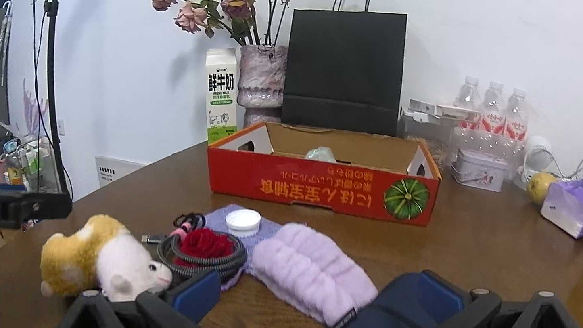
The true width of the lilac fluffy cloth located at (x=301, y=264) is 6 centimetres.
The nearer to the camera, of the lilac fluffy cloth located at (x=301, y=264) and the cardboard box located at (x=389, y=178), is the lilac fluffy cloth.
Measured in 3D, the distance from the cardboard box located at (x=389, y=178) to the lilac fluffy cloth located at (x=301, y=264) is 19 centimetres.
